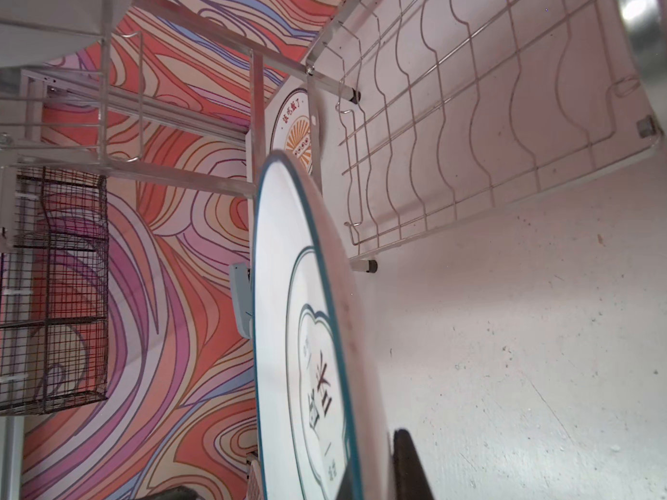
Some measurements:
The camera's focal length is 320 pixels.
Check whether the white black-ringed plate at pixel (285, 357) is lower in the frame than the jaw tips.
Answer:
no
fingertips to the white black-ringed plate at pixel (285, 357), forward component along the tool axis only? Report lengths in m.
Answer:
~0.088 m
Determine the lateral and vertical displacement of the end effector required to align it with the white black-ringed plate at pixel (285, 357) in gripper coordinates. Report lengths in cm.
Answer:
5.4 cm left; 4.6 cm down
